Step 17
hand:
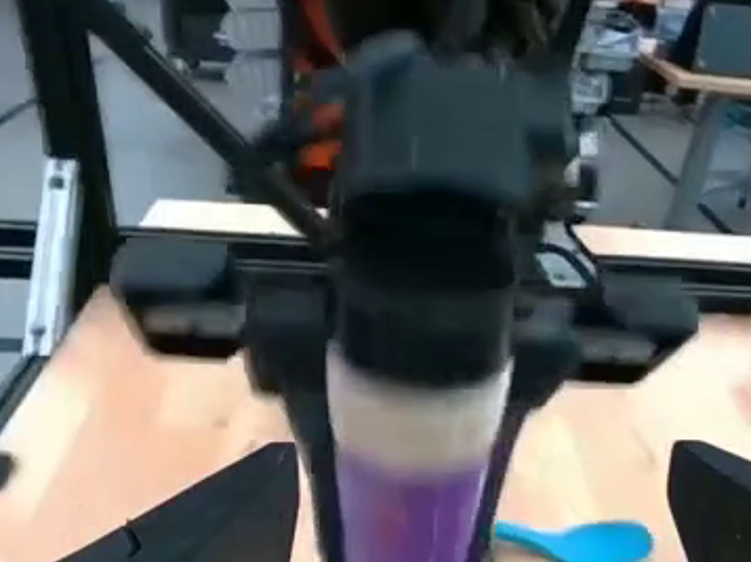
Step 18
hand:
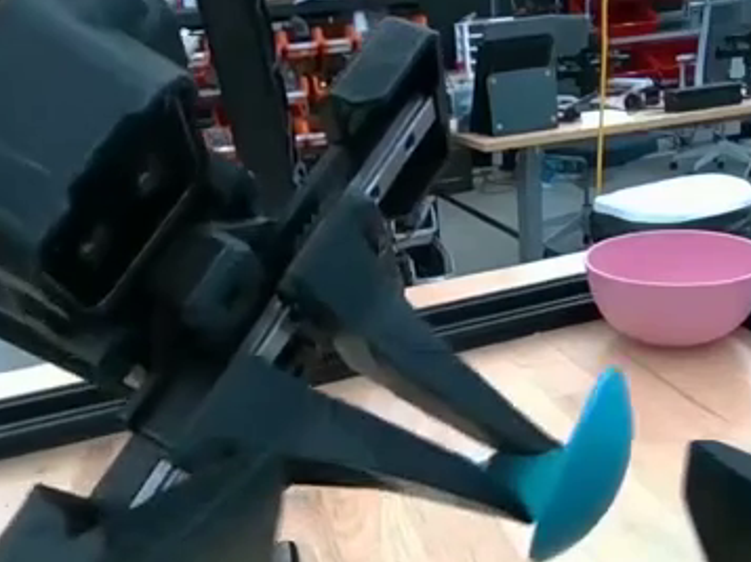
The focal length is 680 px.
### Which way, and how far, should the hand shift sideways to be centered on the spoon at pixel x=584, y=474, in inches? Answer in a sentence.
I need to move sideways to line up with the spoon at pixel x=584, y=474, and the move is 0.8 inches to the right.

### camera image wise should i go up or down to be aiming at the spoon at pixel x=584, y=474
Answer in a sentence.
In the wrist camera image, pointing straight at the spoon at pixel x=584, y=474 requires the gripper to move down.

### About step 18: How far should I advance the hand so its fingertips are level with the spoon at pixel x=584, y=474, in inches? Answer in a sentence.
The spoon at pixel x=584, y=474 lies ahead of the gripper tips, along the gripper axis, by 0.6 inches.

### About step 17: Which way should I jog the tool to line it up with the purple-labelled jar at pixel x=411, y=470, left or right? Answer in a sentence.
To line up with the purple-labelled jar at pixel x=411, y=470, the gripper must shift left.

